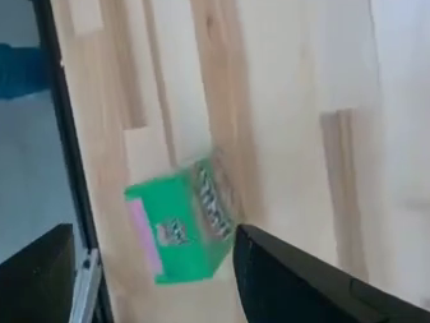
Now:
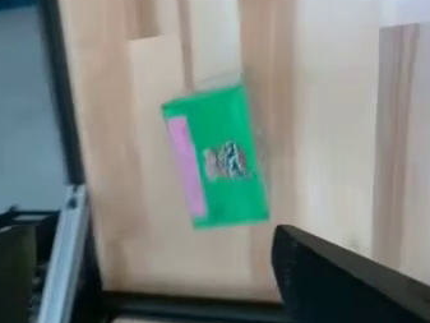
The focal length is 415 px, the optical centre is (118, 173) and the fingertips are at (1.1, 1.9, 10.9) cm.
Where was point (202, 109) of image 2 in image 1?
[154, 192]
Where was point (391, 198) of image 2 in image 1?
[353, 258]
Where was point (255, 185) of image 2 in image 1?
[198, 250]
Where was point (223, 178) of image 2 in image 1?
[172, 245]
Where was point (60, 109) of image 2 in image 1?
[75, 187]
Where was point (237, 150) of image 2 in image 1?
[180, 223]
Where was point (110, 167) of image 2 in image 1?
[115, 234]
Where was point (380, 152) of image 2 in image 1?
[337, 218]
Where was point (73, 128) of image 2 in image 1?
[86, 202]
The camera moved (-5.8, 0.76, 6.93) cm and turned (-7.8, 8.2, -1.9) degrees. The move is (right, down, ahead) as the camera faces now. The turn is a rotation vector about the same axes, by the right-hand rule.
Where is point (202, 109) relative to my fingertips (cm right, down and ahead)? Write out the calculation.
Match in image 1: (154, 192)
Lens distortion: small
With the camera's turn undone = (154, 192) rotated by (7.8, -8.2, 1.9) degrees = (95, 136)
Shift in x = 95 - 202 = -107 px
Pixels from centre = 95 - 118 = -23 px
Depth = (focal length * move right - pixels from centre * move ahead) / shift = (415 * (-5.8) - (-23) * 6.93) / (-107) = (-2407 - (-159.39)) / (-107) = -2247.61 / (-107) = 21.0 cm
Right of the camera = (x - centre x) * depth / focal length = (202 - 118) * 21.0 / 415 = 4.3 cm
Down from the camera = (y - centre y) * depth / focal length = (109 - 173) * 21.0 / 415 = -3.2 cm
Offset = (right, down, depth) - fingertips = (4.3, -3.2, 21.0) - (1.1, 1.9, 10.9) = (3.2, -5.1, 10.1) cm
Would closing now pinch that exact spot? no
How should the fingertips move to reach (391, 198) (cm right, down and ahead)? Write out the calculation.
Match in image 1: (353, 258)
Lens distortion: small
With the camera's turn undone = (353, 258) rotated by (7.8, -8.2, 1.9) degrees = (275, 203)
Shift in x = 275 - 391 = -116 px
Pixels from centre = 275 - 118 = 157 px
Depth = (focal length * move right - pixels from centre * move ahead) / shift = (415 * (-5.8) - 157 * 6.93) / (-116) = (-2407 - 1088.01) / (-116) = -3495.01 / (-116) = 30.1 cm
Right of the camera ~ 20.0 cm
Down from the camera ~ 1.8 cm
Offset = (right, down, depth) - fingertips = (20.0, 1.8, 30.1) - (1.1, 1.9, 10.9) = (18.9, -0.1, 19.2) cm
Would closing now pinch that exact spot? no
